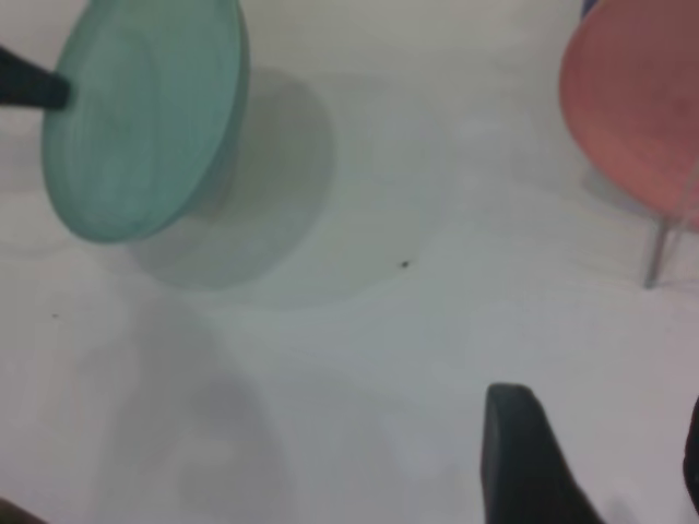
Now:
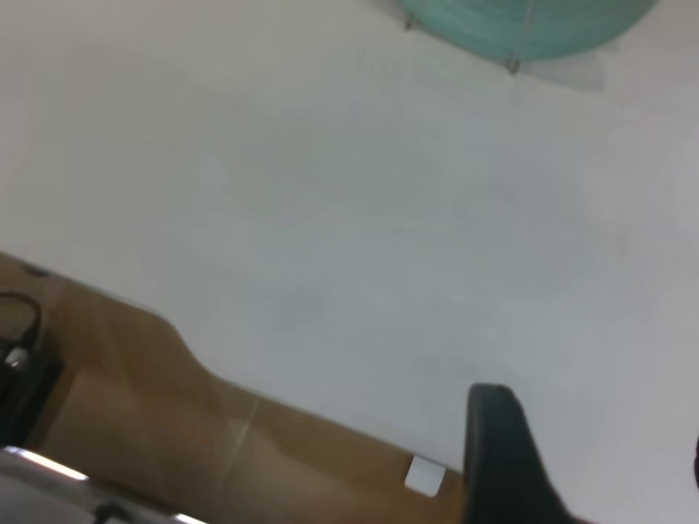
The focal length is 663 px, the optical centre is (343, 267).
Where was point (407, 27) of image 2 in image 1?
[648, 285]
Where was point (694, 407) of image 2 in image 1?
out of view
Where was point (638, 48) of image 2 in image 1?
out of view
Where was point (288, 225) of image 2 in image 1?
out of view
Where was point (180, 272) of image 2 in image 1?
out of view
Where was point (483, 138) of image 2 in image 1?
out of view
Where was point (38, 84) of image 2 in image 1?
[240, 406]
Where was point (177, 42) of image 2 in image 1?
[372, 339]
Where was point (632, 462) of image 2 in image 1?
out of view
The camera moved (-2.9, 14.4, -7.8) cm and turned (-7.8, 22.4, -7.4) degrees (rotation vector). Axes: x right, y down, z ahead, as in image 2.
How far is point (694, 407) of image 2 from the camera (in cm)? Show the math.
In image 1: out of view, so can't triangulate
Estimated depth ≈ 43.0 cm
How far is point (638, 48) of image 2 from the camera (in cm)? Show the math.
In image 1: out of view, so can't triangulate
Estimated depth ≈ 50.6 cm
